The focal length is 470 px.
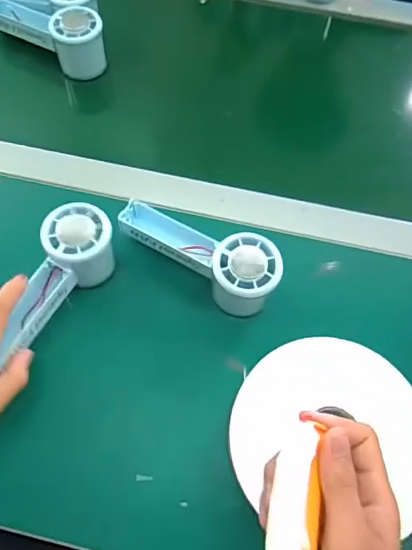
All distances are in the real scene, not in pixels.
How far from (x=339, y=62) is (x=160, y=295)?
0.83 m

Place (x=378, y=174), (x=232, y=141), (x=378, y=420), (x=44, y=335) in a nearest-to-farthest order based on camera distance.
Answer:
(x=378, y=420) → (x=44, y=335) → (x=378, y=174) → (x=232, y=141)

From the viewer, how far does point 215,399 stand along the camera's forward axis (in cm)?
43.1

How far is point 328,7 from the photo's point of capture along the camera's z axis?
2.034ft

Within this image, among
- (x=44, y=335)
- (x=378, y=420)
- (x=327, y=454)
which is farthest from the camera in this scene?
(x=44, y=335)

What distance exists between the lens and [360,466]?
0.28 meters

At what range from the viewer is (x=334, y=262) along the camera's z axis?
1.488 ft

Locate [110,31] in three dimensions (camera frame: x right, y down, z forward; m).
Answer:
(-0.232, -0.588, 1.105)

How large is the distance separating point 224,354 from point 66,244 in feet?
0.56

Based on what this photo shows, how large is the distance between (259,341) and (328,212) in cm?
14.8

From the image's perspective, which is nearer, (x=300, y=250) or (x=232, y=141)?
(x=300, y=250)

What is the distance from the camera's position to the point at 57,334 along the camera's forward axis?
1.389ft

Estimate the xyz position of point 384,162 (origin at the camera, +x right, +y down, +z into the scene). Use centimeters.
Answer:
(38.4, -24.3, 100.6)

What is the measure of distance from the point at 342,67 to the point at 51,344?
3.014ft

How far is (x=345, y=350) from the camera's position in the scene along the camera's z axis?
0.39m

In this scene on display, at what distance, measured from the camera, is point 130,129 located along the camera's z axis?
122.6cm

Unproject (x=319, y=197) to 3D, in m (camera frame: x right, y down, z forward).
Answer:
(0.272, -0.187, 1.129)

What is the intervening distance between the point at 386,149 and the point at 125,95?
0.65 m

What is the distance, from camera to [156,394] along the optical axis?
435mm

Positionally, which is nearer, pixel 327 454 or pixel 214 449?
pixel 327 454

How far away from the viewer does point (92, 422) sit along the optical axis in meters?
0.42

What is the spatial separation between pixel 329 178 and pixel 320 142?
0.09m

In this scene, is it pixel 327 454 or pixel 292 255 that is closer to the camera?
pixel 327 454
